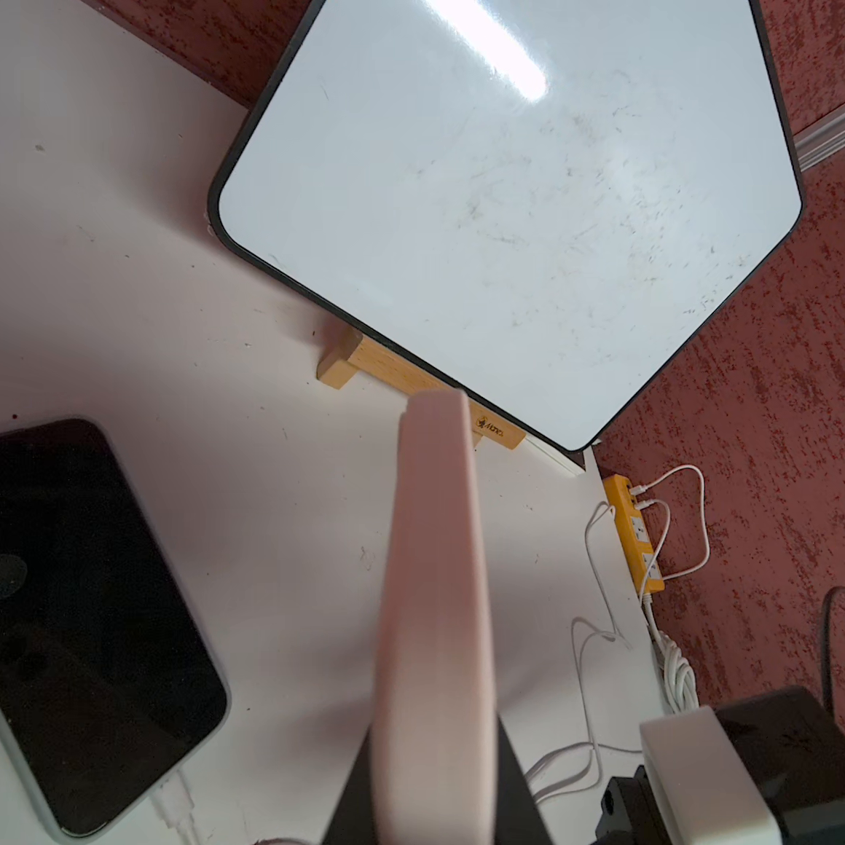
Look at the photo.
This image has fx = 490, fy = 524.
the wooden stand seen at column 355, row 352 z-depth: 320 mm
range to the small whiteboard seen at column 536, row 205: 329 mm
